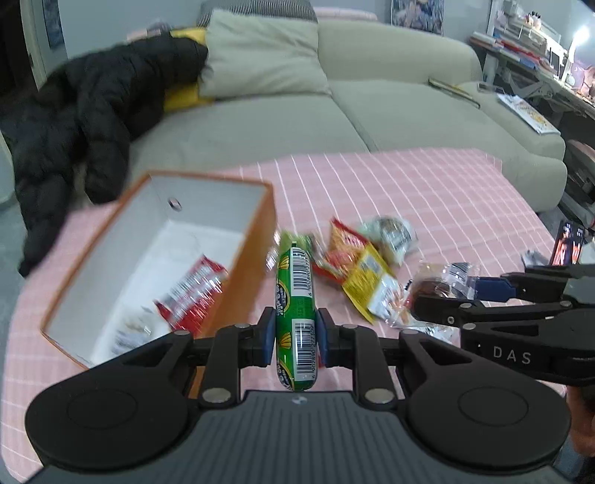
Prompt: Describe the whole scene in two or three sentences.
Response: A black robot gripper holds a green, tube-shaped package above a table covered with a pink checked cloth. An open box with a white inside and several colourful snack packets sit on the table, and another robot arm reaches in from the right. Behind the table is a pale sofa with cushions and a dark puffy jacket, and a cluttered desk stands at the far right.

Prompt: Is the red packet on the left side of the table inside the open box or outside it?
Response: Inside

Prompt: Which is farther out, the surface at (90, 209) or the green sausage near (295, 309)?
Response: The surface at (90, 209)

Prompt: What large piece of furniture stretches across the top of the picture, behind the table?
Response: Sofa

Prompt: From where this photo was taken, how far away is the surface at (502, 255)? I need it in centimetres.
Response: 41.8 cm

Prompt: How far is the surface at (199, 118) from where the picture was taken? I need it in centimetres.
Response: 72.7 cm

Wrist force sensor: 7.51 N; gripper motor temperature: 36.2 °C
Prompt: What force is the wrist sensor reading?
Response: 7.51 N

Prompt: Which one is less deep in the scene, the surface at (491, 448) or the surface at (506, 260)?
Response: The surface at (491, 448)

